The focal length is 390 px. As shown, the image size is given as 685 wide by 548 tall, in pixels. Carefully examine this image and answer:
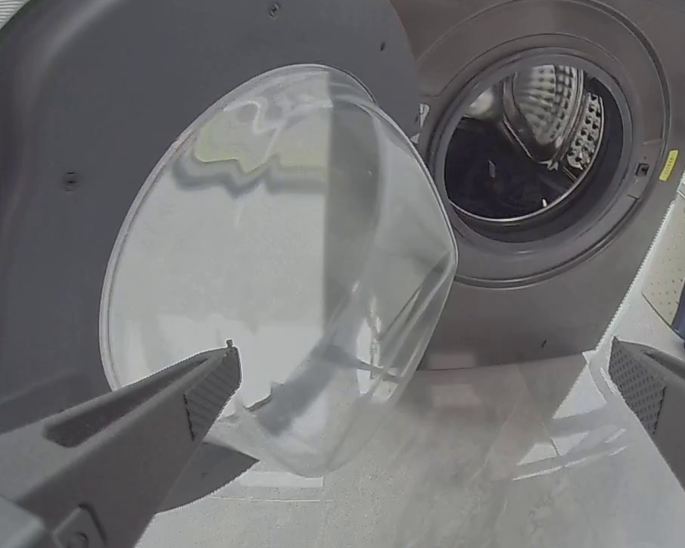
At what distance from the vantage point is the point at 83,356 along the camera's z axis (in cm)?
17.4

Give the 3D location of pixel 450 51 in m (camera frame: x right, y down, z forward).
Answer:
(0.119, -0.248, 0.383)

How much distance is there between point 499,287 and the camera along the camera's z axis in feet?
2.073

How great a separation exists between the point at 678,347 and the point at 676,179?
1.748ft

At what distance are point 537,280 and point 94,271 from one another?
25.05 inches

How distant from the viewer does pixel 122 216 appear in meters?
0.161

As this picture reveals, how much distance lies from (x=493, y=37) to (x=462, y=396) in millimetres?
627

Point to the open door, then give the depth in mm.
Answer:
[158, 180], 168 mm

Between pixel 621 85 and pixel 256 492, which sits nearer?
pixel 621 85

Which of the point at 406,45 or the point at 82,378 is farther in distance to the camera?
the point at 406,45

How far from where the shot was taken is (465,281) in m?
0.623

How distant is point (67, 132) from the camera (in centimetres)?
12.5

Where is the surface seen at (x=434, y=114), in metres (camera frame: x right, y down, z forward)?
(0.109, -0.190, 0.438)

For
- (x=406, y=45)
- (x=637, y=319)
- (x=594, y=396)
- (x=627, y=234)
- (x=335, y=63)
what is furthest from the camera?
(x=637, y=319)

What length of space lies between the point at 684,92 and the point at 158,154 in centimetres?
64.6

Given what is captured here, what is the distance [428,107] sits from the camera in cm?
43.1

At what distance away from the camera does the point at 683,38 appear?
335 mm

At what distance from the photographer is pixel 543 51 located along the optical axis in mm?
372
